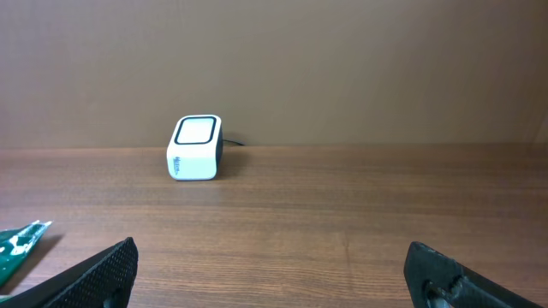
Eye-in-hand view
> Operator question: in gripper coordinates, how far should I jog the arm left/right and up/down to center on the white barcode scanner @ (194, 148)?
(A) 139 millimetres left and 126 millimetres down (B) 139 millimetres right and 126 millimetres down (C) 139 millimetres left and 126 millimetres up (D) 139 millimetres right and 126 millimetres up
A
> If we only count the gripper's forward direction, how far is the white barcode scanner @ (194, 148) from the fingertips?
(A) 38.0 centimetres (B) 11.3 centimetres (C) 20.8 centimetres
A
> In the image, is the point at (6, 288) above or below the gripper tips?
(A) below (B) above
A
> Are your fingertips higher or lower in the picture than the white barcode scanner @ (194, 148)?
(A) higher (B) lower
B
